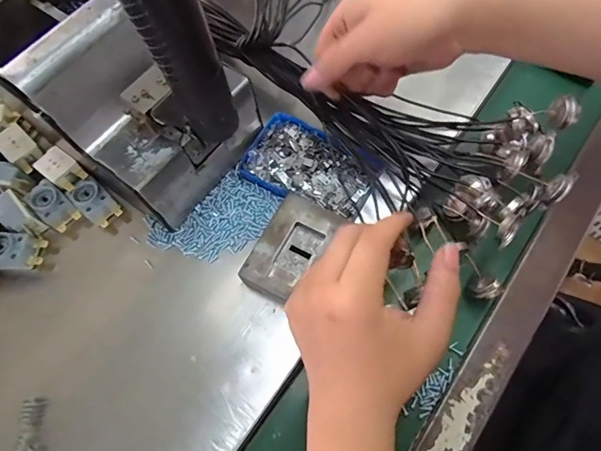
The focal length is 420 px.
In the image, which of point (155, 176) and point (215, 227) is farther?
point (215, 227)

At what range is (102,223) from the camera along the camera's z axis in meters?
0.374

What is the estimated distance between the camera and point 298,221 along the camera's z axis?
0.337m

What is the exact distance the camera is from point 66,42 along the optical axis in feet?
0.886

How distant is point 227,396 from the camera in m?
0.319

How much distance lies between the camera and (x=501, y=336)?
332 mm

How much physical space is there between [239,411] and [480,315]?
0.203 m

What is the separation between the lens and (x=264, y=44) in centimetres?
37.7

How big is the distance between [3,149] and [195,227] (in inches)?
7.54

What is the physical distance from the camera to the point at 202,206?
1.231 ft

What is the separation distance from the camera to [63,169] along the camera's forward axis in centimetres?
38.4

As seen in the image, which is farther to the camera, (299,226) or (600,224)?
(600,224)

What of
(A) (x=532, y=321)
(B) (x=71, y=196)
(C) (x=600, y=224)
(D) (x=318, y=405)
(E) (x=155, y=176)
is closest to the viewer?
(D) (x=318, y=405)

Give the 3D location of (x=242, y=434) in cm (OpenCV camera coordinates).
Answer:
(-4.1, 15.0, 30.7)

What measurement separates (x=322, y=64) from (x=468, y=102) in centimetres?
32.8

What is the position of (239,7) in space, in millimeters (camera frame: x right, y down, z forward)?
(-76, -275, 537)

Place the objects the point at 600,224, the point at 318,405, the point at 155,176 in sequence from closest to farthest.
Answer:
the point at 318,405, the point at 155,176, the point at 600,224

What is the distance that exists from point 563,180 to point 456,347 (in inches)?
5.97

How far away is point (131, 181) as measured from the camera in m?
0.302

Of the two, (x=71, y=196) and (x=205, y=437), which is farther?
(x=71, y=196)

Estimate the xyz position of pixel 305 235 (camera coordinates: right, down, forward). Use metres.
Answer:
(0.005, 0.008, 0.341)

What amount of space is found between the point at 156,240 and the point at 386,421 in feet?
0.773

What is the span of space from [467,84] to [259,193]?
0.341 m
